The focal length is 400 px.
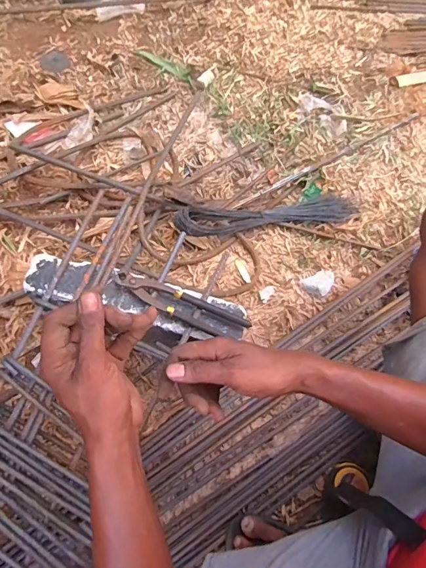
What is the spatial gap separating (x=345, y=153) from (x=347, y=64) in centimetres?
31.3

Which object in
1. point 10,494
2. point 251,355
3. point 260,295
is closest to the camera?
point 251,355

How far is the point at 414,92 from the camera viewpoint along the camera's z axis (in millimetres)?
1136

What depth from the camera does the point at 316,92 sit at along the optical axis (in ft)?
3.650

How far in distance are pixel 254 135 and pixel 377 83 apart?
0.398 m

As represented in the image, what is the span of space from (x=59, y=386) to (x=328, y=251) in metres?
0.791

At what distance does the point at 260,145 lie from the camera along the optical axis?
3.543ft

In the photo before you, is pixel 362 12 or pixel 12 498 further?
pixel 362 12

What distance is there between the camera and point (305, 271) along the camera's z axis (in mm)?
962

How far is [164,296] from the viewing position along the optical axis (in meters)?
0.653

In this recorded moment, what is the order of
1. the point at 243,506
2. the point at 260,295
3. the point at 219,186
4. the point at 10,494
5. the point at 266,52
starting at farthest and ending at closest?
the point at 266,52
the point at 219,186
the point at 260,295
the point at 243,506
the point at 10,494

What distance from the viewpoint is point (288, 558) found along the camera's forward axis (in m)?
0.474

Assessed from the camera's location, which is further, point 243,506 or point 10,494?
point 243,506

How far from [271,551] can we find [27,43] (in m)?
1.378

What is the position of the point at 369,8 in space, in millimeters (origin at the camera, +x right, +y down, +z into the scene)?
(497, -875, 1266)

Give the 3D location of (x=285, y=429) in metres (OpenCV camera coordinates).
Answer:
(0.144, 0.289, 0.790)

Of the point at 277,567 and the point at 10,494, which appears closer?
the point at 277,567

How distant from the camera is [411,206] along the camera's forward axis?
1.017 metres

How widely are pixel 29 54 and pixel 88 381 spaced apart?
1172mm

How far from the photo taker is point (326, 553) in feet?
1.585

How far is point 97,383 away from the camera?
0.347m

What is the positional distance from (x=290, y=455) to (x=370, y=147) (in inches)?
31.65

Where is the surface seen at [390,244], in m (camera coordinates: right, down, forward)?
(0.453, -0.099, 1.013)
